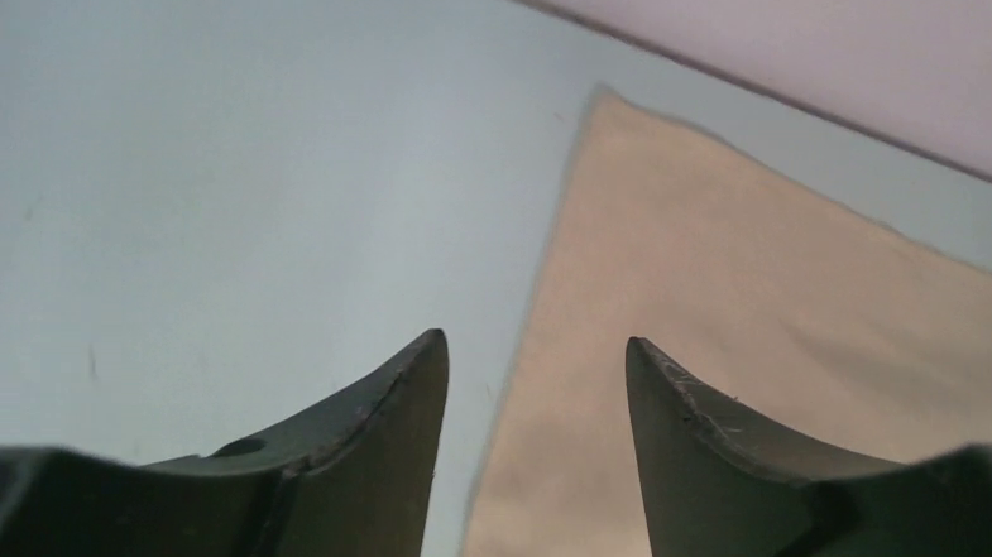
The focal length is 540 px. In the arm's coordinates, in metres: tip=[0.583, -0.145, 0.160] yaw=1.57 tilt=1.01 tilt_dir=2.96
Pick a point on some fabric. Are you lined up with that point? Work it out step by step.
Fabric: pixel (887, 347)
Going straight down, the gripper lands at: (464, 345)
Error right in the picture: about 0.264 m
Error up in the picture: about -0.004 m
Picture right, in the arm's axes = (cos(yaw), sin(yaw)) = (cos(1.57), sin(1.57)) = (0.001, 1.000)
Picture up, in the arm's axes = (-sin(yaw), cos(yaw)) = (-1.000, 0.001)
Move = error right * picture right + error up * picture up = 0.264 * (0.001, 1.000) + (-0.004) * (-1.000, 0.001) = (0.004, 0.264) m
Target = tip + move = (0.583, -0.145) + (0.004, 0.264) = (0.587, 0.119) m
Length of the move = sqrt(0.004^2 + 0.264^2) = 0.264 m
Lined up (within 0.02 m)? 0.264 >= 0.02, so no
